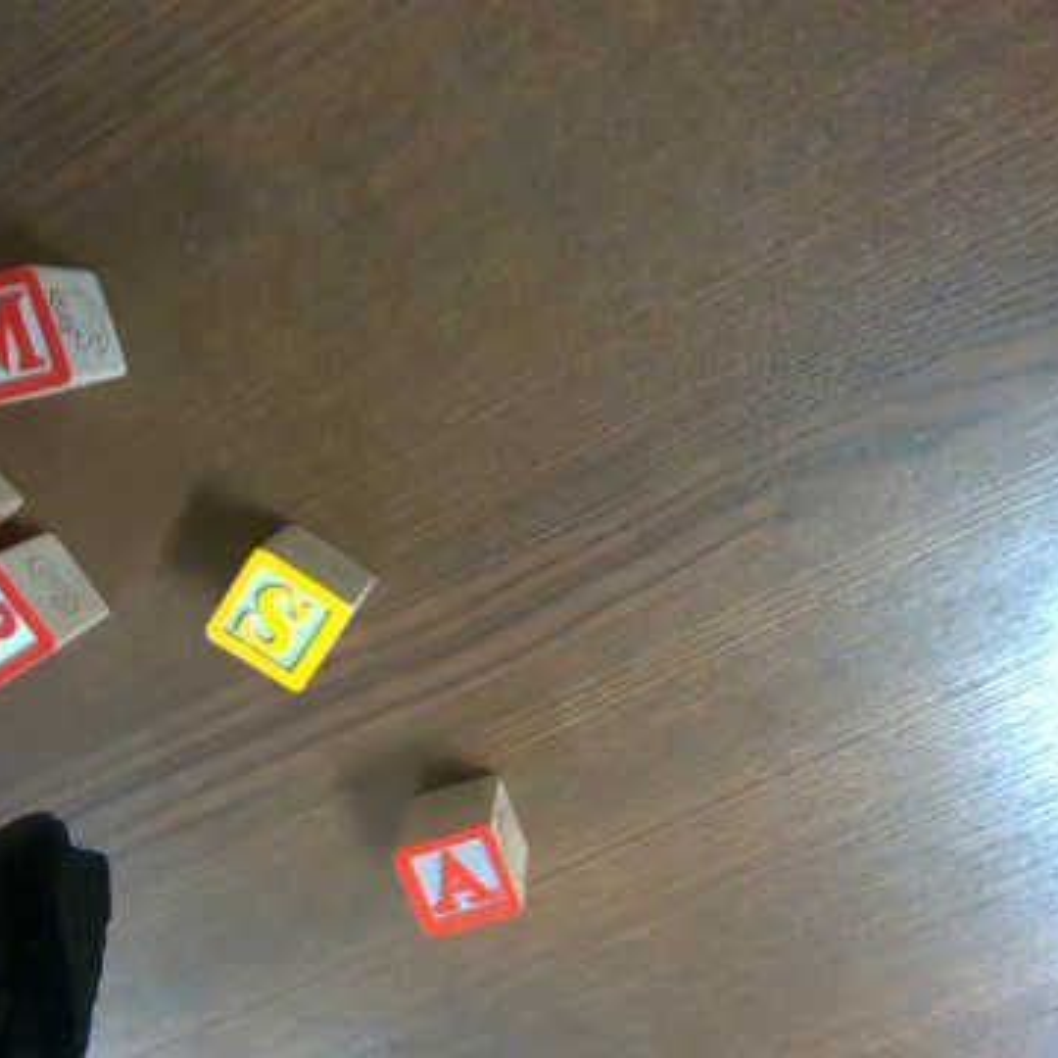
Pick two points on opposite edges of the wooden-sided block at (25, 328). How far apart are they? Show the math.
Real size ≈ 3.1 cm
Edge pixels: (11, 272), (42, 394)
Apparent size = √((42 - 11)² + (394 - 272)²) = 126 px
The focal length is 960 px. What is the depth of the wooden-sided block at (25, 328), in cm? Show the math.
Distance = focal length × real size / apparent size = 960 × 3.1 / 126 = 23.6 cm
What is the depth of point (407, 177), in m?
0.26
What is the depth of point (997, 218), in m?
0.26
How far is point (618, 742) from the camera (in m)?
0.29
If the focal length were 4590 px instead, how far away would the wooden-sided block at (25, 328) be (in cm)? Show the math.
Distance = focal length × real size / apparent size = 4590 × 3.1 / 126 = 112.9 cm
